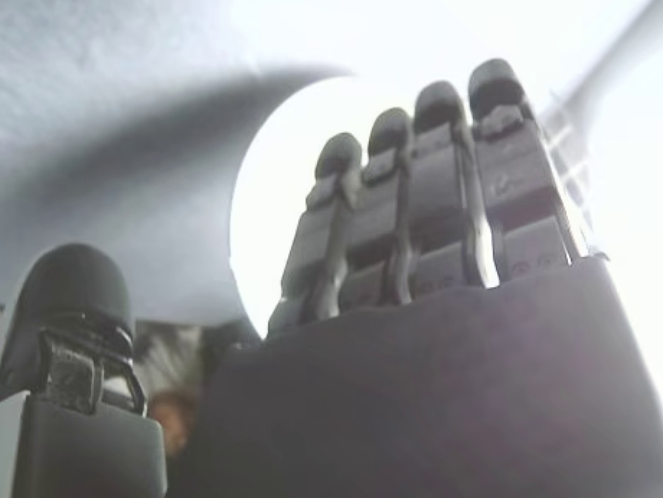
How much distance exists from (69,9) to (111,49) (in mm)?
27

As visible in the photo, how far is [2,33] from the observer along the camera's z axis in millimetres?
177

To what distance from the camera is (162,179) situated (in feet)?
1.08

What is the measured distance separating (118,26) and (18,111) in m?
0.07

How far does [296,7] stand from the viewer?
0.23 metres

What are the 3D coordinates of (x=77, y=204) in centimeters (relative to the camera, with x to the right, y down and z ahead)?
(-16.6, -2.9, 31.1)

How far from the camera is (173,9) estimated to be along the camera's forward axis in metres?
0.20

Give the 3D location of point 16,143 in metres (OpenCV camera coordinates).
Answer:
(-0.155, -0.052, 0.234)

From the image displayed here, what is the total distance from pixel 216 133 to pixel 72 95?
9.6 cm

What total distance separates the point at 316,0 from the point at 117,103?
0.11 m

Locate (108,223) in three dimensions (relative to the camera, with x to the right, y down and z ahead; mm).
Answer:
(-164, -19, 353)

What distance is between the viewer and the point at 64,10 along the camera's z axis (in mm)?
179

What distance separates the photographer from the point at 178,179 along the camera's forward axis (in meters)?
0.34

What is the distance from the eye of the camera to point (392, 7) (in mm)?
264

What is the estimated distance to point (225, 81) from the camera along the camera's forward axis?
0.852 feet

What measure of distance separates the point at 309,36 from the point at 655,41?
0.40 meters

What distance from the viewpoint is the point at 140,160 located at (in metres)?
0.30

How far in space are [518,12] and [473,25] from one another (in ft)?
0.13
